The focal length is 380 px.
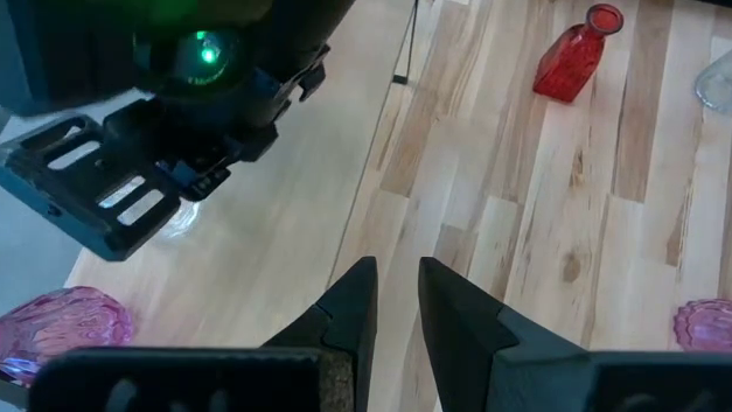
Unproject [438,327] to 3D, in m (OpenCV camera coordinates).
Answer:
(0.016, 0.027, 0.085)

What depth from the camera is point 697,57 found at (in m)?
0.49

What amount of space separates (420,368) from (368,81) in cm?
29.8

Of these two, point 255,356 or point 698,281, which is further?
point 698,281

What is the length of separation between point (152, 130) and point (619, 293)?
18.51 inches

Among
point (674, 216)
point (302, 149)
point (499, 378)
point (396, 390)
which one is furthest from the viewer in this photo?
point (674, 216)

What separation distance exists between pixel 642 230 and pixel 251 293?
0.43 m

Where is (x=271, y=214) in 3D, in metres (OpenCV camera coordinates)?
(-0.075, 0.007, 0.300)

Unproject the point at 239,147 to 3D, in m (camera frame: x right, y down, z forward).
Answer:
(-0.061, -0.028, 0.184)

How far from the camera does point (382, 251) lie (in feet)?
1.43

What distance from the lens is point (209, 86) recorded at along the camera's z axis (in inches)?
6.00

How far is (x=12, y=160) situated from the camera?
12.8 cm

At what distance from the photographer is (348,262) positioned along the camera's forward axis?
435 millimetres

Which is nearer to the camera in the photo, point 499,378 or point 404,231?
point 499,378

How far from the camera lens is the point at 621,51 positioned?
0.49 metres

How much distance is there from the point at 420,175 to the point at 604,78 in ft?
0.90

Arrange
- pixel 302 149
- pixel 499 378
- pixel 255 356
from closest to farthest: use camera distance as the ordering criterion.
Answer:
pixel 255 356
pixel 499 378
pixel 302 149

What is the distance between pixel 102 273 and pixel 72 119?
0.20m

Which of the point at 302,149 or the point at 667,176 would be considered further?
the point at 667,176

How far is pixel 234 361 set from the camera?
0.04 metres

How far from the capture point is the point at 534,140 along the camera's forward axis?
46.5 centimetres

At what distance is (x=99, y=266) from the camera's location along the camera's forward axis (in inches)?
11.56

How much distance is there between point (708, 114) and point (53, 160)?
0.64 m
